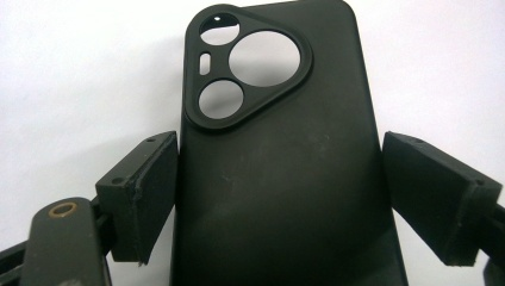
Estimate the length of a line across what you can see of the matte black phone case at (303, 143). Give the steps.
Actual span ≈ 7.1 cm
Edges: (181, 143), (378, 143)
Span in pixels = 378 - 181 = 197 px
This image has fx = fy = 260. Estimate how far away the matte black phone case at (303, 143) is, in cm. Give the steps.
Depth = focal length · actual span / span in pixels = 260 · 7.1 / 197 = 9.4 cm
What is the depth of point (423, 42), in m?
0.186
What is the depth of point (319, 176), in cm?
8.9
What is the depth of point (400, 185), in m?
0.082
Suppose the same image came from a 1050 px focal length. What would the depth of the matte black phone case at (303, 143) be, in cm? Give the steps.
Depth = focal length · actual span / span in pixels = 1050 · 7.1 / 197 = 37.8 cm
